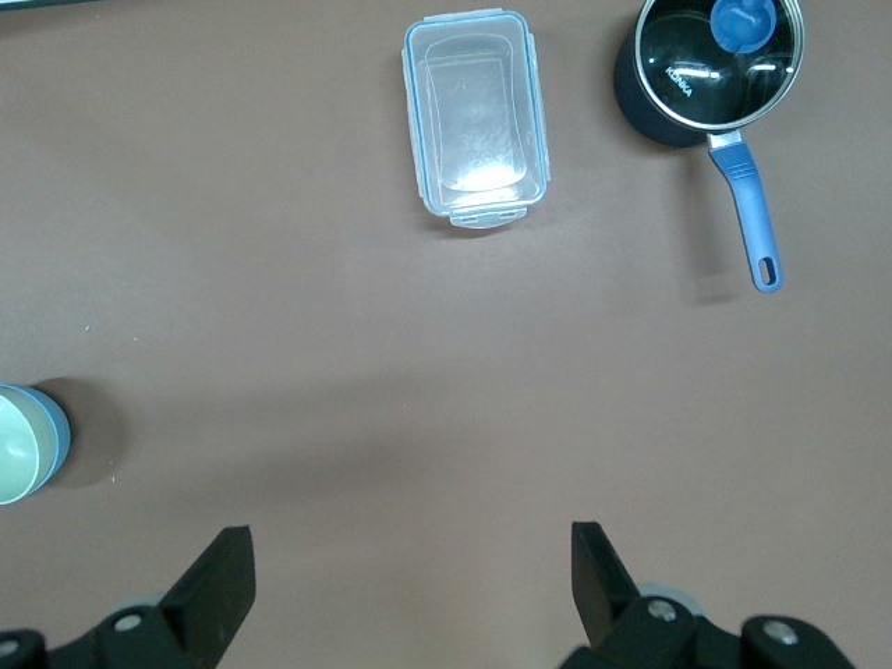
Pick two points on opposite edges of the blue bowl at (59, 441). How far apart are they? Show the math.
True span ≈ 11.3 cm
Opposite edges: (35, 389), (35, 491)
Apparent span = 491 - 389 = 102 px
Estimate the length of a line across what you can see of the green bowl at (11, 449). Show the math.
True span ≈ 11.1 cm
Opposite edges: (36, 390), (36, 491)
Apparent span = 491 - 390 = 101 px
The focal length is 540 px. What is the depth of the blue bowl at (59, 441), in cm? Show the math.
Depth = focal length × true span / apparent span = 540 × 11.3 / 102 = 59.8 cm
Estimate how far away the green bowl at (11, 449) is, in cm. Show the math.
Depth = focal length × true span / apparent span = 540 × 11.1 / 101 = 59.3 cm
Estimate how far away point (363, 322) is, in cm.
64.5
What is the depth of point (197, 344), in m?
0.647
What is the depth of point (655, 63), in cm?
55.1
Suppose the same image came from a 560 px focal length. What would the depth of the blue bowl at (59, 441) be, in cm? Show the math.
Depth = focal length × true span / apparent span = 560 × 11.3 / 102 = 62.0 cm
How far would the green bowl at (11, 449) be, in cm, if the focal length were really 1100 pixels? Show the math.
Depth = focal length × true span / apparent span = 1100 × 11.1 / 101 = 120.9 cm
